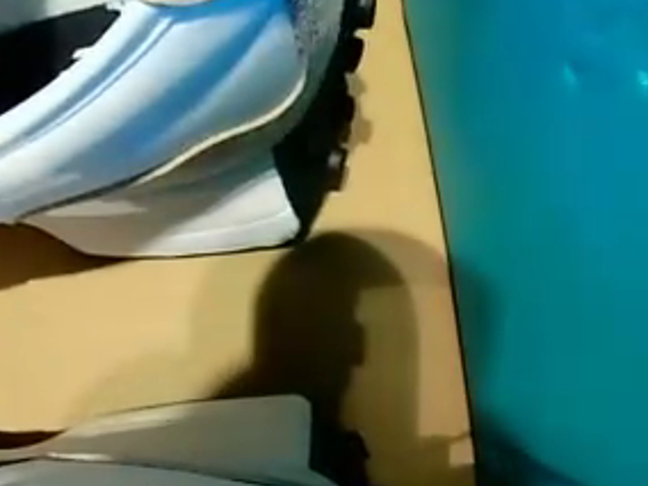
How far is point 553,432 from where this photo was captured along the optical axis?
9.6 cm

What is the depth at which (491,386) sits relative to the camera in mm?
129

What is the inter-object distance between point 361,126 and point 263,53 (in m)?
0.09

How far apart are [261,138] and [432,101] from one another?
77 mm

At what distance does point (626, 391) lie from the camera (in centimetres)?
7.1

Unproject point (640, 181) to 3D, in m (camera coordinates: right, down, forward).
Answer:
(0.050, -0.012, 0.066)

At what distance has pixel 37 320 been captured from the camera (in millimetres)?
143

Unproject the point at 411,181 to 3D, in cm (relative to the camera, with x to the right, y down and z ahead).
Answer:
(3.0, -2.2, 16.2)

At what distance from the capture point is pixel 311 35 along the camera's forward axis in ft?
0.28

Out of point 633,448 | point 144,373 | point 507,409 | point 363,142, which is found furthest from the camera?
point 363,142

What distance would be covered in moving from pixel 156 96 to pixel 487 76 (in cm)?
8.4

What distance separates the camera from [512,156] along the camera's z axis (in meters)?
0.11

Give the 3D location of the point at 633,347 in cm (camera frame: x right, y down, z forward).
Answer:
(5.3, 1.6, 6.9)

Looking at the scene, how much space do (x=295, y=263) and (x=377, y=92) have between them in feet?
0.23

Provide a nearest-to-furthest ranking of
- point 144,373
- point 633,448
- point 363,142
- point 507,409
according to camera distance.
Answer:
point 633,448
point 507,409
point 144,373
point 363,142

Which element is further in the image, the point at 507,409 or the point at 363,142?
the point at 363,142

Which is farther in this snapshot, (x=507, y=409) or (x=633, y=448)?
(x=507, y=409)

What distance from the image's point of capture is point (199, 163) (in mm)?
101

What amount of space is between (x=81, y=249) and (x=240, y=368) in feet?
0.21

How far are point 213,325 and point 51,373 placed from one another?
2.38 inches

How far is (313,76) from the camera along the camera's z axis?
0.10 m

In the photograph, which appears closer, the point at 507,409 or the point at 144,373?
the point at 507,409

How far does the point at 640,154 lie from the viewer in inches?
2.56
